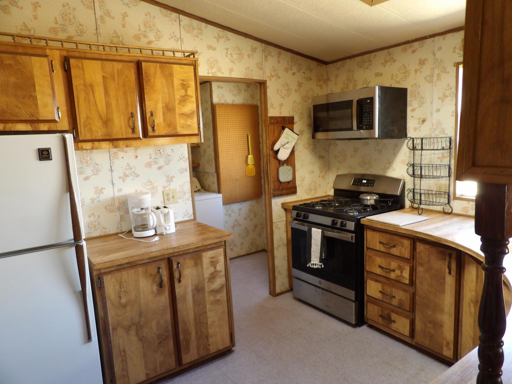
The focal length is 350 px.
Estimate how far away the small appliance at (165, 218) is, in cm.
275.9
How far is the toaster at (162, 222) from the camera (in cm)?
275.9
